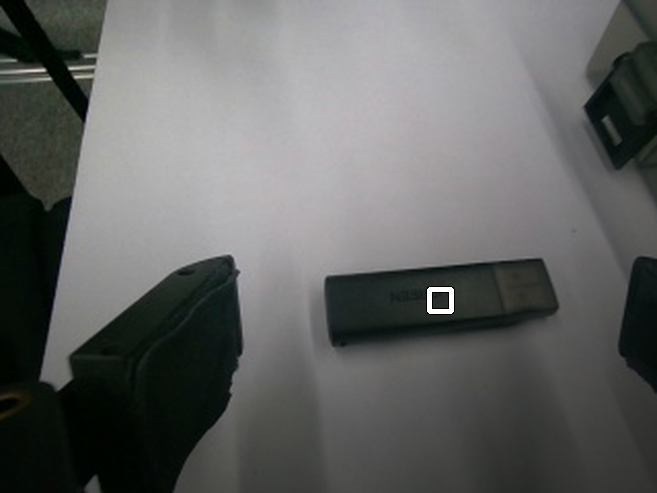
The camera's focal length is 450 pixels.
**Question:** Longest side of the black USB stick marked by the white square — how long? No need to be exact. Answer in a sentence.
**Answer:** At full length, the black USB stick marked by the white square measures close to 60 millimetres.

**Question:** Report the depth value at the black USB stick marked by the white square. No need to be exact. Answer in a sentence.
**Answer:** In camera coordinates, the black USB stick marked by the white square has a depth of 116 millimetres.

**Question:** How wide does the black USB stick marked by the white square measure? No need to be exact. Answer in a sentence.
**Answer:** The black USB stick marked by the white square is approximately 16 millimetres in width.

